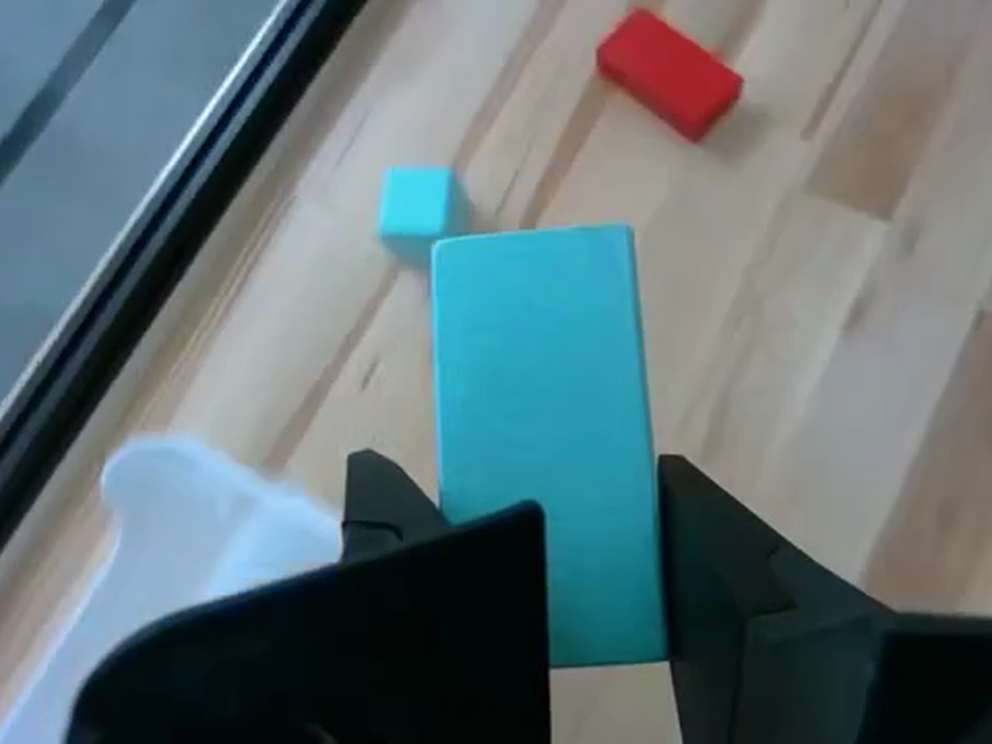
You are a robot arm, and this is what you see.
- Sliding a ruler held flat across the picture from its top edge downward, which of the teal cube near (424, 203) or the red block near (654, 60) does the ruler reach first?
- The red block.
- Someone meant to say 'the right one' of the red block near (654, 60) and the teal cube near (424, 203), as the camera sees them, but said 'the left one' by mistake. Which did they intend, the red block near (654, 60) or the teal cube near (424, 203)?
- The red block.
